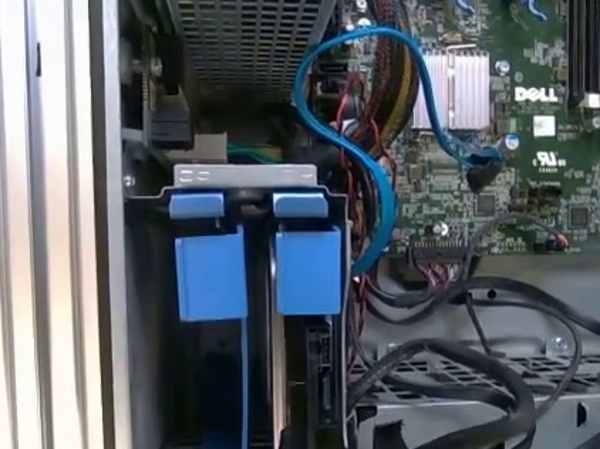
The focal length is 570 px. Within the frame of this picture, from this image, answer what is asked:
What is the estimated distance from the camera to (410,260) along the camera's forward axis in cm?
31.8

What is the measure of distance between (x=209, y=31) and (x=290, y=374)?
12.2cm

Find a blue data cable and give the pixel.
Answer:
(366, 158)

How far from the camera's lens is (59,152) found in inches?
12.31

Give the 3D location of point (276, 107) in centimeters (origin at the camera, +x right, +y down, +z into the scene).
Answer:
(-1.2, -6.0, 29.9)

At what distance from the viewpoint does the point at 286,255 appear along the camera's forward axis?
0.577 ft

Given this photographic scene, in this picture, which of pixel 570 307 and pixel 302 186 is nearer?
pixel 302 186

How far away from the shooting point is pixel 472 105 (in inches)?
12.72

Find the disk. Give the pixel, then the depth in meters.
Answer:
[310,279], 0.177 meters

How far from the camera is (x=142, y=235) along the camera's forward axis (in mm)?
180

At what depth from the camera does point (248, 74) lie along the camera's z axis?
0.25 meters

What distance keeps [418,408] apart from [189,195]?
0.14 meters

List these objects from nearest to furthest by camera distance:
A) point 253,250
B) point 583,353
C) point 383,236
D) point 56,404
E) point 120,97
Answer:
1. point 120,97
2. point 253,250
3. point 383,236
4. point 56,404
5. point 583,353

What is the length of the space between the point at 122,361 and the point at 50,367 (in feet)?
0.58

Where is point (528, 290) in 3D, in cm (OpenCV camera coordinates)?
(13.8, 4.0, 33.8)

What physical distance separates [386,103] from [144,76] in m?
0.12

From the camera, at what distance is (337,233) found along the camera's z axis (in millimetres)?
179

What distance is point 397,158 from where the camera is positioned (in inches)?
12.71
